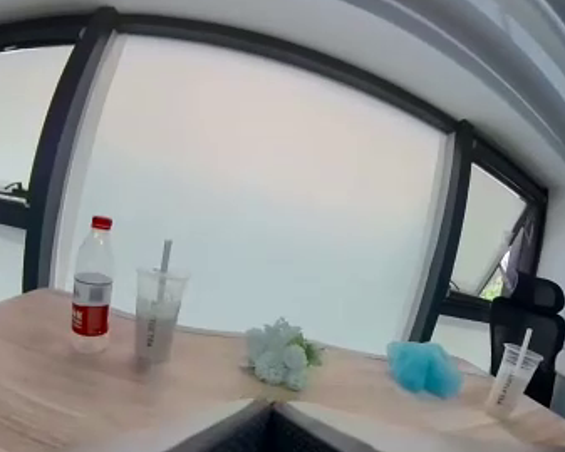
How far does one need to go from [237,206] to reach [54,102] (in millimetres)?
785

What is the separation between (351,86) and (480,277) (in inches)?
56.24

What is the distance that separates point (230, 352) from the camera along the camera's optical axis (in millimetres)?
456

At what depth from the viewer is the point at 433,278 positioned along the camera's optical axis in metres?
1.049

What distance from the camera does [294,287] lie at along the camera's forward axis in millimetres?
967

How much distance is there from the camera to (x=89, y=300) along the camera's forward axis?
0.978 feet

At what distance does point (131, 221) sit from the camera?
2.709 feet

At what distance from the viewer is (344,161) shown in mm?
1030

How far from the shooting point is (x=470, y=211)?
4.314ft

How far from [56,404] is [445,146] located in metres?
1.577

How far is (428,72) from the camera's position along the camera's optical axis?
0.877 meters

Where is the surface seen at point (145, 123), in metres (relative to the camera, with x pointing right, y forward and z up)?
(-0.495, 0.845, 0.396)

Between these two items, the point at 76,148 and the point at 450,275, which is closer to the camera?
the point at 76,148

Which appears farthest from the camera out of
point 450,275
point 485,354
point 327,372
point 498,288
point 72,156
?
point 498,288

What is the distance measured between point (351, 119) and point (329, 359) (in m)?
0.933

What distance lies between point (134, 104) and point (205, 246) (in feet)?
1.992

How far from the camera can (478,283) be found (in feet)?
4.753

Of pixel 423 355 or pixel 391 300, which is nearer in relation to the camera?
pixel 423 355

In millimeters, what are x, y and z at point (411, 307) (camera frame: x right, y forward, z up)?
(621, 1092, -369)

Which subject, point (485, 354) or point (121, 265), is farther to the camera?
point (485, 354)

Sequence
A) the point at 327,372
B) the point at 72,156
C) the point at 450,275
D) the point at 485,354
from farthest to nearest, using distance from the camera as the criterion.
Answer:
the point at 485,354 > the point at 450,275 > the point at 72,156 > the point at 327,372

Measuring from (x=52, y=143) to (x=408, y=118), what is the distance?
57.04 inches

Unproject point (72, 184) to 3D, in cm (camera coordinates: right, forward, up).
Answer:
(-76.6, 77.0, 18.1)
